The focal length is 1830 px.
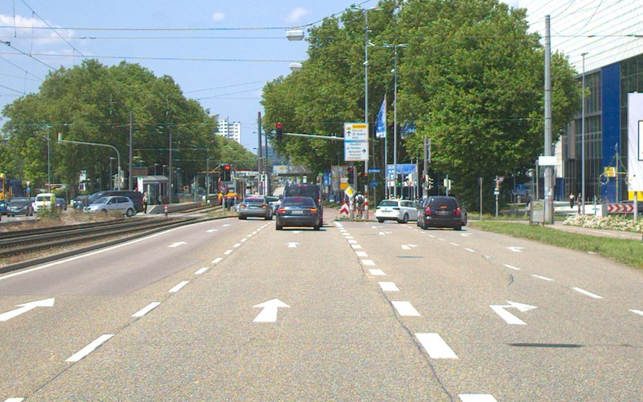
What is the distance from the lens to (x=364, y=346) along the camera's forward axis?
17805mm

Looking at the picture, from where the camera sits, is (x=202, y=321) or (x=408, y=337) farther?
(x=202, y=321)

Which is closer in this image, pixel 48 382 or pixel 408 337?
pixel 48 382

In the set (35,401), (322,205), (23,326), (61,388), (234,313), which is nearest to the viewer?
(35,401)

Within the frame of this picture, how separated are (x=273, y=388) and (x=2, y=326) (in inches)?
274

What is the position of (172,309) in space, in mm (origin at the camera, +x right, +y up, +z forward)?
(-1899, -1366, 23349)

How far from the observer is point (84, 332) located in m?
19.3

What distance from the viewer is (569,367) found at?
15.8m

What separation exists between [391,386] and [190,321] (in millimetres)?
7292

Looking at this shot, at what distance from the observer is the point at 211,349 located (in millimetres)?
17391

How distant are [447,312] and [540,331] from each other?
11.2 ft

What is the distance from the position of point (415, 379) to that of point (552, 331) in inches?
213

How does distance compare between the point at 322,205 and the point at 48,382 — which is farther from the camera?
the point at 322,205

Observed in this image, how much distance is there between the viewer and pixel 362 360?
16.2 m

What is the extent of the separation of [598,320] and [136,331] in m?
5.89

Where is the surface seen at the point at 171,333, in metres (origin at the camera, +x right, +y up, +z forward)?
(-1.60, -1.40, 19.62)

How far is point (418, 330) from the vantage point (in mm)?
19622

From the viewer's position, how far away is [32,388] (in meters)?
13.9

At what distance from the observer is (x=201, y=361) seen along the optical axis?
52.9ft

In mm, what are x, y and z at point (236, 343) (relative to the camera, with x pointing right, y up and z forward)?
(-836, -1390, 18050)

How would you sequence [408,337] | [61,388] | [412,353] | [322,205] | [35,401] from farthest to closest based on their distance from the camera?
[322,205] → [408,337] → [412,353] → [61,388] → [35,401]

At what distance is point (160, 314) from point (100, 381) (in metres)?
7.93

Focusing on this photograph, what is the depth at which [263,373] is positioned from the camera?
15077 millimetres
